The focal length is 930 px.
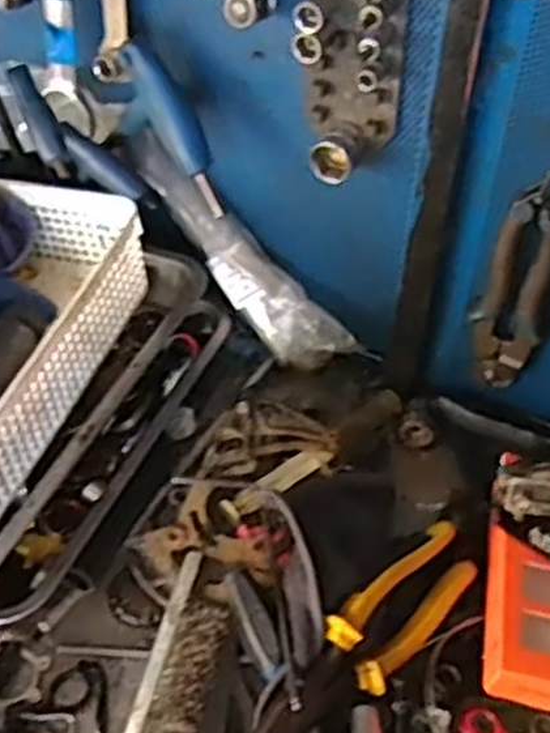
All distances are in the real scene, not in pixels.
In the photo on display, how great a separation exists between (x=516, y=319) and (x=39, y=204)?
394 mm

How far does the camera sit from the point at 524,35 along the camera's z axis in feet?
1.890

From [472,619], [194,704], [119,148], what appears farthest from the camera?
[119,148]

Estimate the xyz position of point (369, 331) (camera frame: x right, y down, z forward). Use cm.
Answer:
(8.0, -3.0, 79.4)

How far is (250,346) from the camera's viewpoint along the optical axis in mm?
872

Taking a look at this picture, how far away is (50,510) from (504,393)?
1.222ft

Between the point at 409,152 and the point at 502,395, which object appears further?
the point at 502,395

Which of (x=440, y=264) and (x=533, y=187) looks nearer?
(x=533, y=187)

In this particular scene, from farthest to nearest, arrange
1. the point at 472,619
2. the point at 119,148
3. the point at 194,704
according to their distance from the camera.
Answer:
the point at 119,148 → the point at 472,619 → the point at 194,704

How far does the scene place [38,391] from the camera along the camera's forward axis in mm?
631

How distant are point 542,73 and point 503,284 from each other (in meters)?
0.158

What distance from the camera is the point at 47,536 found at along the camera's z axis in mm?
685

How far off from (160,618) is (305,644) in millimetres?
115

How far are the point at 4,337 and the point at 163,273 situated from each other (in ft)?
0.564

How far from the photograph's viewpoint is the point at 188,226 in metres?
0.773

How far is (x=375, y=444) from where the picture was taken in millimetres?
774

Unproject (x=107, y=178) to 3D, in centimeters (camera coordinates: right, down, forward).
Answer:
(-13.1, -14.7, 72.4)

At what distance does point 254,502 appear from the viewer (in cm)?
71.8

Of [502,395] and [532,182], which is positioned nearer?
[532,182]

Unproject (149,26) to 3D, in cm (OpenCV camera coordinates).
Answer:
(-9.6, -26.1, 70.5)

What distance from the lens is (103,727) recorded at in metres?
0.615

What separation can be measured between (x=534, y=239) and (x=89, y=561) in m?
0.397

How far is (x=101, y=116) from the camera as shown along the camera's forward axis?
0.751 metres
